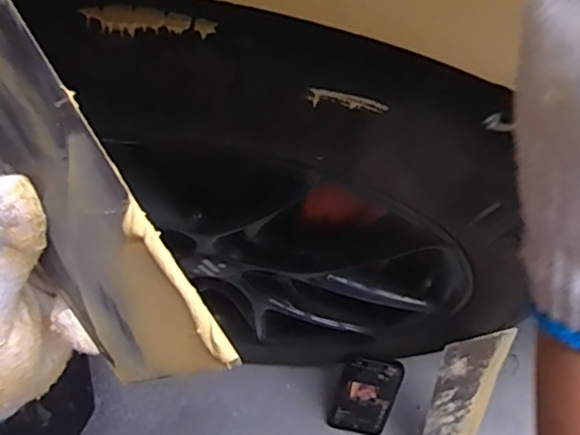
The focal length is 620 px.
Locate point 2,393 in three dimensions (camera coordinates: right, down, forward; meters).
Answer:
(-0.118, 0.072, 0.257)

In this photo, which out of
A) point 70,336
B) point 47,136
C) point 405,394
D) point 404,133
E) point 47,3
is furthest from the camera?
point 405,394

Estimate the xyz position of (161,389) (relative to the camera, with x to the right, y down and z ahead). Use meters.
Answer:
(-0.193, 0.258, 0.939)

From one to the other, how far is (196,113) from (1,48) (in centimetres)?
18.5

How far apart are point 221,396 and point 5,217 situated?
0.776m

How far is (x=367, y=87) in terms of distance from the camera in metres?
0.357

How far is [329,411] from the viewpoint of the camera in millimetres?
919

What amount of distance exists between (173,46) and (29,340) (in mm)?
178

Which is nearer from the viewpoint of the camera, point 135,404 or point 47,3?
point 47,3

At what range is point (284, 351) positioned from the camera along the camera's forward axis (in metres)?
0.892

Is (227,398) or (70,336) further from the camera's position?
(227,398)

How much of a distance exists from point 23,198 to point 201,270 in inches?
18.03

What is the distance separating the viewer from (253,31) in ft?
1.124

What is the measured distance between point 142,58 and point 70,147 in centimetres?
17.1

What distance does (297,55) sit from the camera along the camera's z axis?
348mm

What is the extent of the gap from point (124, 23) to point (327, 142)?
0.456 ft

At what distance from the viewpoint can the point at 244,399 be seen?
937mm

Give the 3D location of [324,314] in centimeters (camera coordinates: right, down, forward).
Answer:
(4.1, 11.4, 73.0)

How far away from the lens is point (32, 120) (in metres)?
0.203

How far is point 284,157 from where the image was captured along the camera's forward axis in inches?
16.29

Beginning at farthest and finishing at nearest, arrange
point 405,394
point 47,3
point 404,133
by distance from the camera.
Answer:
1. point 405,394
2. point 404,133
3. point 47,3

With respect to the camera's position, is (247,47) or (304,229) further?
(304,229)

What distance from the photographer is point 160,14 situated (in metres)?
0.342
